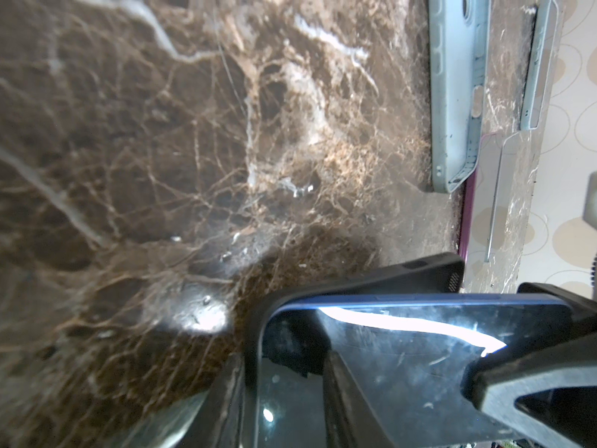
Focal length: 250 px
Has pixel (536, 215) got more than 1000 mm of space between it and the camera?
Nope
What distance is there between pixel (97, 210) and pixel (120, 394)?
About 50 mm apart.
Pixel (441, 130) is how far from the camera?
180 mm from the camera.
